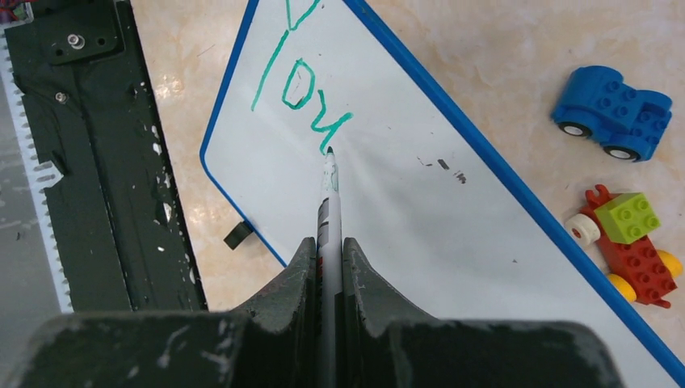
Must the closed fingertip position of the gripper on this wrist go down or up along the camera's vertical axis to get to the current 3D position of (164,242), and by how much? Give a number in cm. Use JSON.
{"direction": "down", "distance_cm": 2.4}

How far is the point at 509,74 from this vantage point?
13.04 inches

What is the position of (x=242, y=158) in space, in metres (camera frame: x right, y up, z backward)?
(-0.075, 0.028, -0.261)

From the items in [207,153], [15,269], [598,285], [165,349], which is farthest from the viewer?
[15,269]

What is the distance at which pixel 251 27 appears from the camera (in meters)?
0.193

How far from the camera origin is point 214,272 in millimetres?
331

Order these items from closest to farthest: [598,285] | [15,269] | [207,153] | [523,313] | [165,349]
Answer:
[165,349], [598,285], [523,313], [207,153], [15,269]

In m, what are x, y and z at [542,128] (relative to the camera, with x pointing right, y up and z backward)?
(0.190, 0.064, -0.331)

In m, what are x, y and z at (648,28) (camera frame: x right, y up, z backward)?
(0.292, 0.161, -0.331)

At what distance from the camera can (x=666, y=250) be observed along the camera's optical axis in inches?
12.95

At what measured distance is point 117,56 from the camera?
33.2 centimetres

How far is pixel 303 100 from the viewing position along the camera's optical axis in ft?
0.646

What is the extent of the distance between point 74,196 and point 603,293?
408 millimetres

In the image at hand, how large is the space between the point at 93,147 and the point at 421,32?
0.331 meters

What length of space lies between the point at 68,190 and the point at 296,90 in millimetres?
272

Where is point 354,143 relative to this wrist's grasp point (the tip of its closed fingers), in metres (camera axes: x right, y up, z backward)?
(0.010, 0.049, -0.041)

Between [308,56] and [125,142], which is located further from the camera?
[125,142]

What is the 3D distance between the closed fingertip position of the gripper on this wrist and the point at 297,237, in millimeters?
125

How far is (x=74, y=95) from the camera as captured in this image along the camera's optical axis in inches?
12.92

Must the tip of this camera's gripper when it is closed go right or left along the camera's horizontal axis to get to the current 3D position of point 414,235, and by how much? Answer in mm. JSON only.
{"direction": "right", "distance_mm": 44}

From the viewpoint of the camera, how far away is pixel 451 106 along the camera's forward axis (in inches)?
5.83

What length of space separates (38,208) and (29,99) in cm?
10.4

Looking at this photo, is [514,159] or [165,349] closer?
[165,349]

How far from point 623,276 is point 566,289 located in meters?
0.216

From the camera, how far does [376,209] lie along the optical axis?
8.04 inches

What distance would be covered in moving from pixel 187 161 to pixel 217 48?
0.112m

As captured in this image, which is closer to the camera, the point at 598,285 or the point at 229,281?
the point at 598,285
